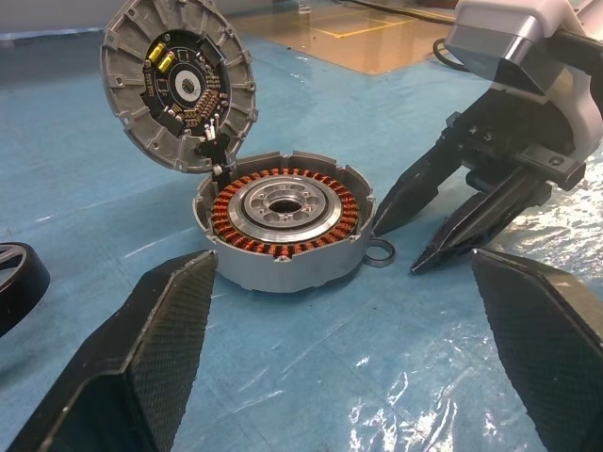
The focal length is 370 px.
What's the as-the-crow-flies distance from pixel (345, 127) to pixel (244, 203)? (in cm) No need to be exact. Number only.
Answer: 18
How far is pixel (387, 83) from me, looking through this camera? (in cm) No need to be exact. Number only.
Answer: 43
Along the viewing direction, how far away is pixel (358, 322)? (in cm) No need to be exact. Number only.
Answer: 18
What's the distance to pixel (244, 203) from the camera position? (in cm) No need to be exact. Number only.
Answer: 20
